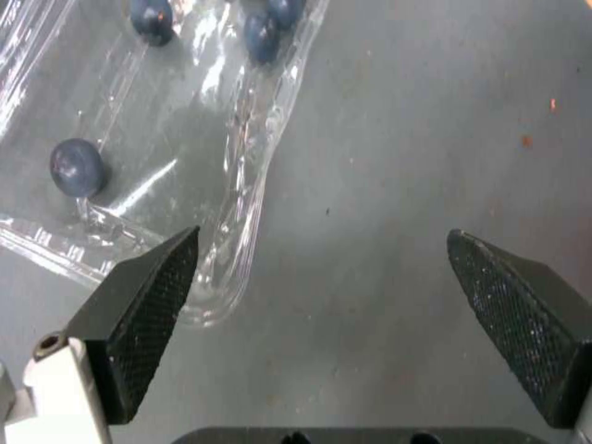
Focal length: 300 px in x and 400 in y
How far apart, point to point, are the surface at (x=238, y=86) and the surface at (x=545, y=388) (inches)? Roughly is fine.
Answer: 6 in
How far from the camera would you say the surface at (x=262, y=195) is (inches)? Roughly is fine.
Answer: 6 in
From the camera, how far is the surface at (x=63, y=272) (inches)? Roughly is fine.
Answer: 5 in
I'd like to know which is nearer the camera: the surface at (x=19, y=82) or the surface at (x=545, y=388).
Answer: the surface at (x=545, y=388)
